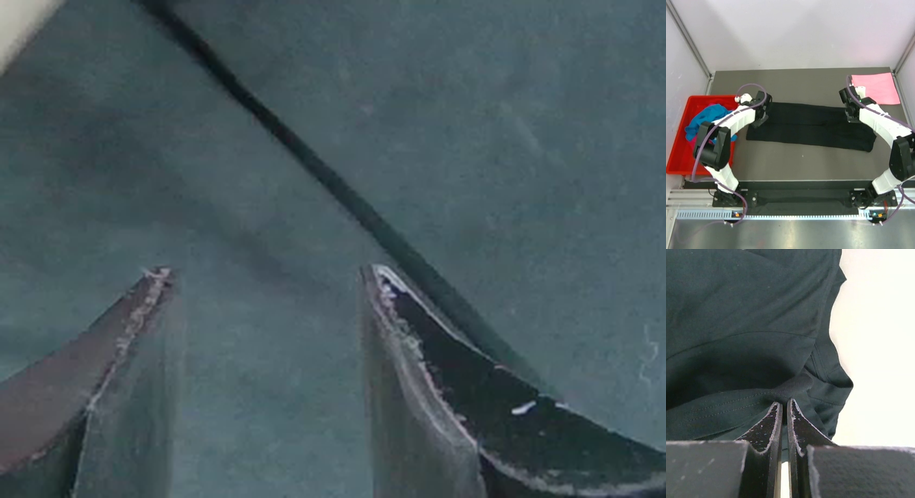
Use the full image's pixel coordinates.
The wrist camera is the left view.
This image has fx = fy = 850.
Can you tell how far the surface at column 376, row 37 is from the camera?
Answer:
0.178 m
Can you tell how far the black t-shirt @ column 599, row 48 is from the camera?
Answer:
0.187 m
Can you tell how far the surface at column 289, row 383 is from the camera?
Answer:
0.202 m
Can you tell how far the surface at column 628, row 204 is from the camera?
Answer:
0.201 m
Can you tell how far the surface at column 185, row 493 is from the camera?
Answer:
0.207 m
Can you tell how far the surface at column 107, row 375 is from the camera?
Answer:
0.095 m
